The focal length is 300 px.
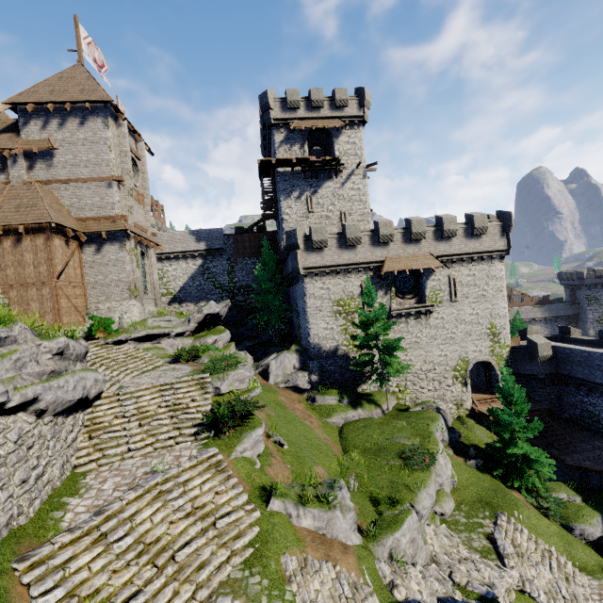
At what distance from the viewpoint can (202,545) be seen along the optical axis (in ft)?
28.0

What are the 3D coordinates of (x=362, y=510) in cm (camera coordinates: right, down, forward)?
(272, 933, 1348)

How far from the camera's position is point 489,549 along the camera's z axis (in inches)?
575

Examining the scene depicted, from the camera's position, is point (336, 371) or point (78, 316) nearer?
point (78, 316)

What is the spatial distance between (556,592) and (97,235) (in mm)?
32489

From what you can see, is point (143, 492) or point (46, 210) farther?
point (46, 210)

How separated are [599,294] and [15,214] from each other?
8901cm

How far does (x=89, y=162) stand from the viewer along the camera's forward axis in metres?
21.5

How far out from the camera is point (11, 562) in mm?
6660

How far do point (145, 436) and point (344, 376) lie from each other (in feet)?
57.6

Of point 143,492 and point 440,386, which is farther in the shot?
point 440,386

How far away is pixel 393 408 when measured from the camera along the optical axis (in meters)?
24.8

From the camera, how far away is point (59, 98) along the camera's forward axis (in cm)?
2100

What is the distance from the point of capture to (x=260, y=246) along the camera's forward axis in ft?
129

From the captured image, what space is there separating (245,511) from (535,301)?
77348 mm

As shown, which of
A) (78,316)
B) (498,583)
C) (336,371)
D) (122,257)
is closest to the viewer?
(498,583)

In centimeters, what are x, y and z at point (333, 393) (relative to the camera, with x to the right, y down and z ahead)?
(256, 744, 2442)

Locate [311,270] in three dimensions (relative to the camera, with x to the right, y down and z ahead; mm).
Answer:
(865, -2677, 26359)

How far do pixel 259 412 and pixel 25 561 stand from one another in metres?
11.6

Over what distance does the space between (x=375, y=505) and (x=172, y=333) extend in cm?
1768

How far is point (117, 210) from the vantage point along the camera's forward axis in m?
21.8

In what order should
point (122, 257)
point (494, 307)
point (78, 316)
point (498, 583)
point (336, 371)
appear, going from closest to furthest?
point (498, 583) < point (78, 316) < point (122, 257) < point (336, 371) < point (494, 307)

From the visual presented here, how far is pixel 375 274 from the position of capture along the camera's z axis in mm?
27391
